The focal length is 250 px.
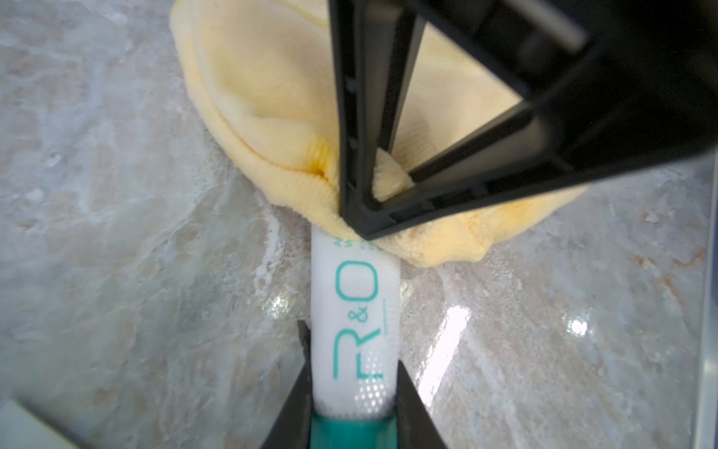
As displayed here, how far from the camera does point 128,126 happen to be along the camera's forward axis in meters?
0.121

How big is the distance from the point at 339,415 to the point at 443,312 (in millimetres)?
62

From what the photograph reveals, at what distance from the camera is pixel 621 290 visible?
0.130m

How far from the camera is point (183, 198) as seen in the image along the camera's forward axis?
0.114 meters

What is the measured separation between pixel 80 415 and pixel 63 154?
4.00 inches

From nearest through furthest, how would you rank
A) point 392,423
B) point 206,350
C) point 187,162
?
point 392,423 → point 206,350 → point 187,162

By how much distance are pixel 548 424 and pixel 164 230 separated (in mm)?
181

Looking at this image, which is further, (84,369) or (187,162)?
(187,162)

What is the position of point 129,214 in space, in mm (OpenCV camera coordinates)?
(-98, -4, 109)

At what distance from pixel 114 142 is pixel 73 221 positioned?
37mm

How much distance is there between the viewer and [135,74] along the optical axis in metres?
0.130

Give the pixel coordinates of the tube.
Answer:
(355, 311)

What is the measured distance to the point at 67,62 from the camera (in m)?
0.127

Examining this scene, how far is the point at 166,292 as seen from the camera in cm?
10.1

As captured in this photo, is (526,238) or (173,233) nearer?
(173,233)

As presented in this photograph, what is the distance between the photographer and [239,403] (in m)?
0.093

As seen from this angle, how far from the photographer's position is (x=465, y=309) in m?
0.116

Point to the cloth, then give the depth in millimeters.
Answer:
[272, 97], 104 millimeters

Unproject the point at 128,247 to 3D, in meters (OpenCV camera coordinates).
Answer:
(-0.095, 0.009, 0.104)
